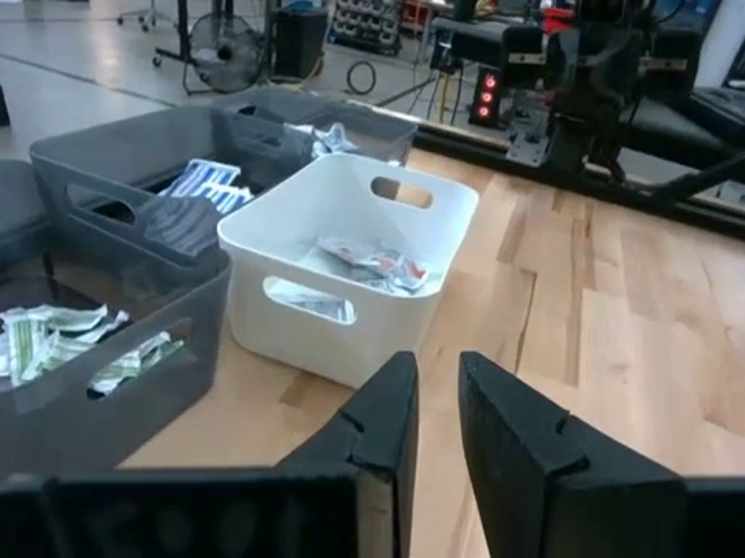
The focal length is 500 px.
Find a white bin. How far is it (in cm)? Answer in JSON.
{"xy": [322, 203], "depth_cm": 38.1}
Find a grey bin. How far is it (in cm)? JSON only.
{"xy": [2, 248], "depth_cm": 31.6}
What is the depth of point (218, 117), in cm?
42.8
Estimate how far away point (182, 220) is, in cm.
30.6
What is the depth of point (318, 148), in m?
0.406
